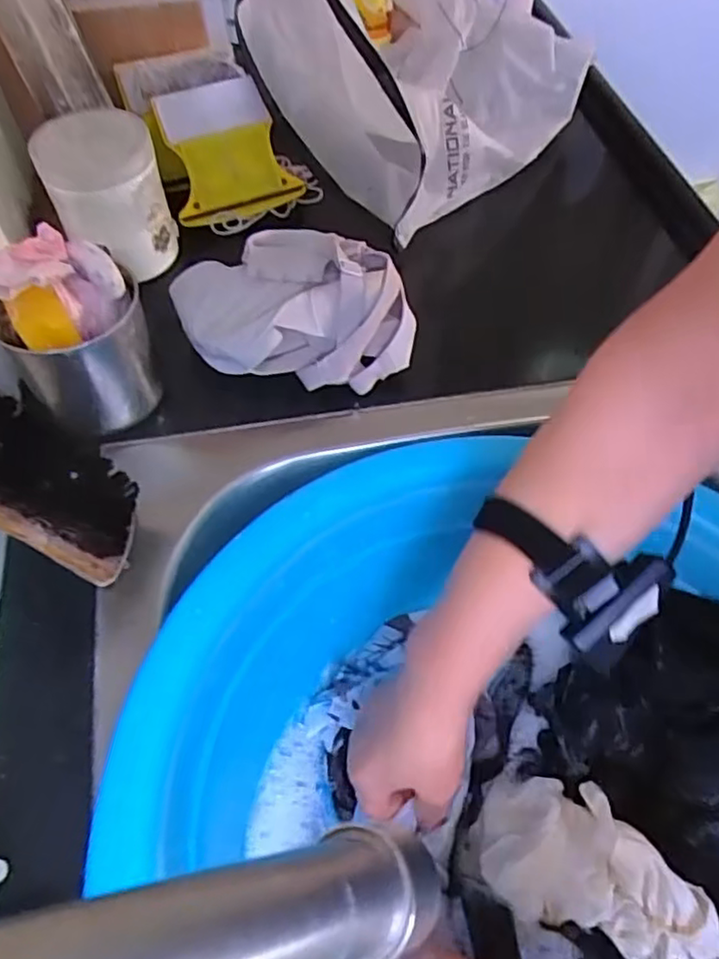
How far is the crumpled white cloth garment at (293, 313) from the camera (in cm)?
46.9
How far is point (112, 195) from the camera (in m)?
0.470
